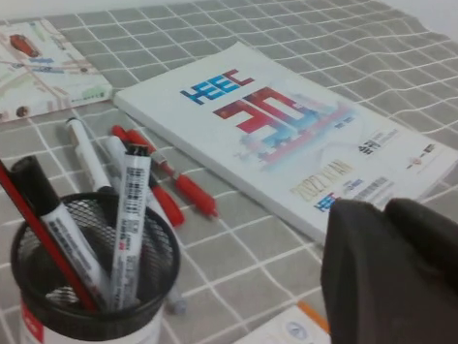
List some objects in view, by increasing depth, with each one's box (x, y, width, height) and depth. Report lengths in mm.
- white marker: [109, 144, 42, 166]; 313 mm
- white marker: [10, 156, 101, 154]; 314 mm
- black mesh pen holder: [11, 193, 169, 148]; 342 mm
- white marker: [106, 136, 81, 179]; 407 mm
- red marker: [111, 125, 74, 102]; 486 mm
- red marker: [126, 130, 92, 86]; 496 mm
- white marker: [66, 118, 45, 74]; 529 mm

